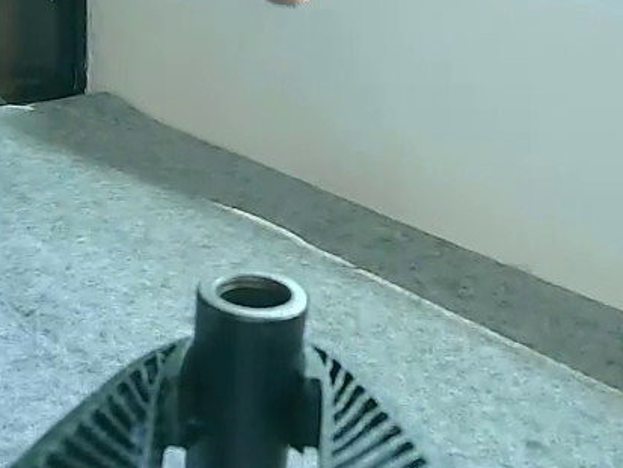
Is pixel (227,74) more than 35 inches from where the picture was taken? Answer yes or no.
no
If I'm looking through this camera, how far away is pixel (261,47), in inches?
23.9 inches
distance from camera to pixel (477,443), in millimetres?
331 millimetres
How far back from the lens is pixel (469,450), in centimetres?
32.6 centimetres
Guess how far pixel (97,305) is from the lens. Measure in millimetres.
390 millimetres
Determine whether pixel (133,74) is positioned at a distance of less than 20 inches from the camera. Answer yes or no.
no
